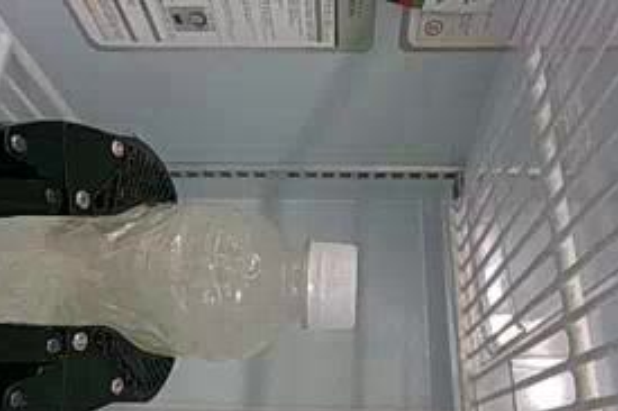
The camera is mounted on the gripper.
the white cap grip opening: 1.8 cm
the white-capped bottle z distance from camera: 15.1 cm
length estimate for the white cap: 2.9 cm
